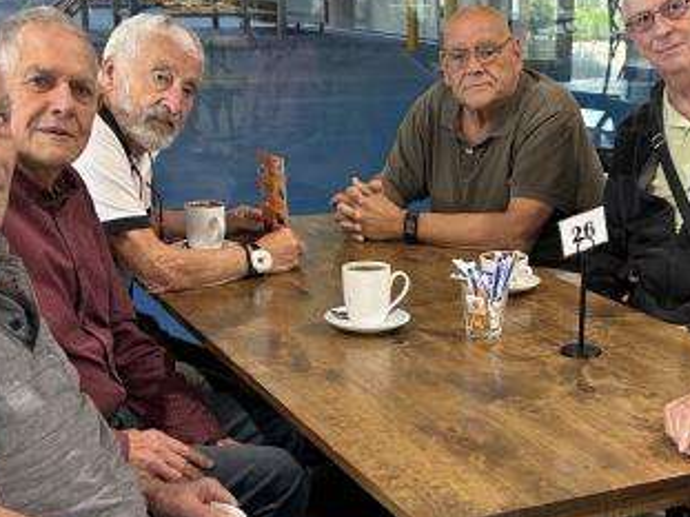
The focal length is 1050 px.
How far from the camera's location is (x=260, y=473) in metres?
2.02

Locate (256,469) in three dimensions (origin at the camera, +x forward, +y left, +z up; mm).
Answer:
(2023, 160, -393)

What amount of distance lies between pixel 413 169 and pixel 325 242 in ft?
1.47

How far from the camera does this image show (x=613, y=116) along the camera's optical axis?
5341 millimetres

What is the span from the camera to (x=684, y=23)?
2.34 metres

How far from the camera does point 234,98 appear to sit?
4130 mm

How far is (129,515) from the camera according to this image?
58.8 inches

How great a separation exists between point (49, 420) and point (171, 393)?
86cm

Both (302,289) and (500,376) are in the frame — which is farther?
(302,289)

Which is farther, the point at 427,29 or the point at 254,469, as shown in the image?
the point at 427,29

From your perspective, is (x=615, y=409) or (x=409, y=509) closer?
(x=409, y=509)

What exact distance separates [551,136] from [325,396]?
1.34 metres

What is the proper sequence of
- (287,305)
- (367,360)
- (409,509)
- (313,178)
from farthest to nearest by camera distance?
1. (313,178)
2. (287,305)
3. (367,360)
4. (409,509)

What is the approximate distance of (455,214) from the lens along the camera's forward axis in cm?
275

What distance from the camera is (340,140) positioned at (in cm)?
458

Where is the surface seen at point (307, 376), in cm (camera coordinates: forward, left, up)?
(173, 6, -19)

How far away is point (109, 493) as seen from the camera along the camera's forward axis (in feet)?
4.82

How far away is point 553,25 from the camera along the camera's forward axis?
5.49m

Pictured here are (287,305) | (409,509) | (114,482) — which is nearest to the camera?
(409,509)

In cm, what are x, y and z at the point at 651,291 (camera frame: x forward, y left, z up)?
(246, -74, -8)

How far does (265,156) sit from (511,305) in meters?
0.83

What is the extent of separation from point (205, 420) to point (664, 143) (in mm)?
1230

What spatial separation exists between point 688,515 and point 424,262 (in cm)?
85
